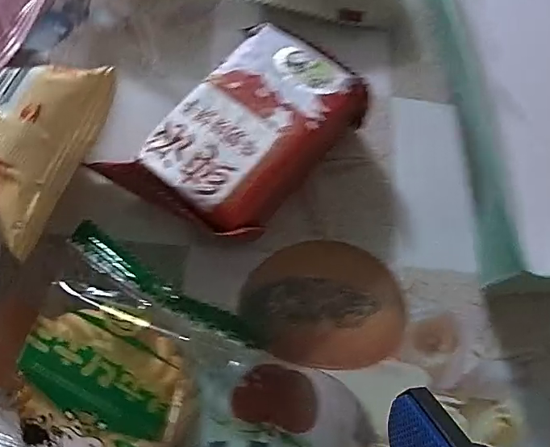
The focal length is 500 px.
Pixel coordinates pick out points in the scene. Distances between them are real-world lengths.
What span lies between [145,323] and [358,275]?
6.8 centimetres

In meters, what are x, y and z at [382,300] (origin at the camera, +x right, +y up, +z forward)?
(0.034, -0.024, 0.153)

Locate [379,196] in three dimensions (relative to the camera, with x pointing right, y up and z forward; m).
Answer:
(0.035, 0.009, 0.163)

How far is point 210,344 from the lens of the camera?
5.79 inches

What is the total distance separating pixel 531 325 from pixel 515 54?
10.6 cm

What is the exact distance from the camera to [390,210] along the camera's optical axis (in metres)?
0.162

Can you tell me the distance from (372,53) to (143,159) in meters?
0.098

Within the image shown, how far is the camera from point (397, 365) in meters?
0.147

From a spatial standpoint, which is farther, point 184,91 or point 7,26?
point 184,91

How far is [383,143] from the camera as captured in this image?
0.169 m

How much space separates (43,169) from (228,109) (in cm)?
5.6

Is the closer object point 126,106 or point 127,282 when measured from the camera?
point 127,282

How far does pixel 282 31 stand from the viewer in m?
0.152

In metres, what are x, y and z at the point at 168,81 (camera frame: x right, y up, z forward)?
(-0.037, 0.052, 0.173)

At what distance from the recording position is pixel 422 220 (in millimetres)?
161

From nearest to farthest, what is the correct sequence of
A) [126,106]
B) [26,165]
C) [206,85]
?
[26,165], [206,85], [126,106]

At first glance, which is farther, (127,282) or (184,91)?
(184,91)

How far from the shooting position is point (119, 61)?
0.175m

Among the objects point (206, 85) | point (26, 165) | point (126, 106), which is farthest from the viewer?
point (126, 106)

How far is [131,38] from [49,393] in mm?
133

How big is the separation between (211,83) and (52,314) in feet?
0.274

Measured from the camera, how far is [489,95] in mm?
174

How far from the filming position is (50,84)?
0.432 ft
